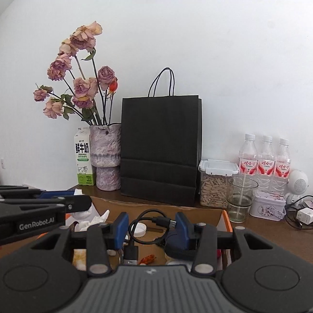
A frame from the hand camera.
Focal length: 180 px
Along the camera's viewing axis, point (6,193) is 13.3 cm out.
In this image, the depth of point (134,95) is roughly 64.1 cm.
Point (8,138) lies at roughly 104.4 cm from the camera.
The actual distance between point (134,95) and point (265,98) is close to 46.7 cm.
